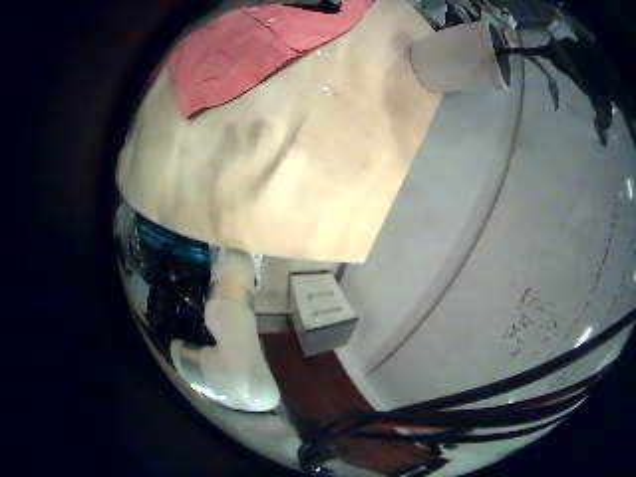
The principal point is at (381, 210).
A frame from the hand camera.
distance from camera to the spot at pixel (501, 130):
59 cm
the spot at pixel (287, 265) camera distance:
102 cm
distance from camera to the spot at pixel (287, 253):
29 cm
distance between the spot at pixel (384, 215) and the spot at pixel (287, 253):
27 cm
